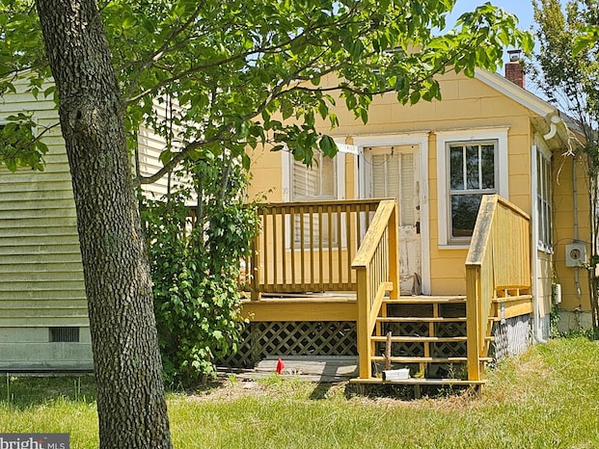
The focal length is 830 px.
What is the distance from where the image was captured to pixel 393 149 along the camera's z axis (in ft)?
38.8

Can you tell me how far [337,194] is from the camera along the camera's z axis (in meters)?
11.8

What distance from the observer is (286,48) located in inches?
212

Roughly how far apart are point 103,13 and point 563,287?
9.87 m

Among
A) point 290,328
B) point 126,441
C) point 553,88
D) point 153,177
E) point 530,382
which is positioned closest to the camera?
point 126,441

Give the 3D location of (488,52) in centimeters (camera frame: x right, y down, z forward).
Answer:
(119, -108, 522)

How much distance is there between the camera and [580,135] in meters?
13.5

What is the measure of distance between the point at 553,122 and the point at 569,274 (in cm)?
331

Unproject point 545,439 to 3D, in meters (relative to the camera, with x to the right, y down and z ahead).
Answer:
(1.73, 1.52, 5.85)

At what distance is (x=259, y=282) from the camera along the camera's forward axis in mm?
9657

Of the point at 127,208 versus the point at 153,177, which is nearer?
the point at 127,208

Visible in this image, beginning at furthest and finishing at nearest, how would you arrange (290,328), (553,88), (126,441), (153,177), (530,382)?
(553,88)
(290,328)
(530,382)
(153,177)
(126,441)

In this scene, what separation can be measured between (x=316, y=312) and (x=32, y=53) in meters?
4.67

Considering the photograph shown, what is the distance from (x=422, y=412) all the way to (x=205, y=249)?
308cm

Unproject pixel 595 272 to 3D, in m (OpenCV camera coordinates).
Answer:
(4.74, 0.76, 13.28)

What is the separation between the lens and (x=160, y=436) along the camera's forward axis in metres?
4.07

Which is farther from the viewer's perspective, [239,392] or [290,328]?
[290,328]

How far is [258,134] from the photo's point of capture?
16.3ft

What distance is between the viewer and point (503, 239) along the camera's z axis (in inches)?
373

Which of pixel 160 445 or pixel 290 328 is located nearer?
pixel 160 445

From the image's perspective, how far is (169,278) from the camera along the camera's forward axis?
867 cm

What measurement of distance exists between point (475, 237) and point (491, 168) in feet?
11.0

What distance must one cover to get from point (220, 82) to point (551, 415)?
12.1 feet
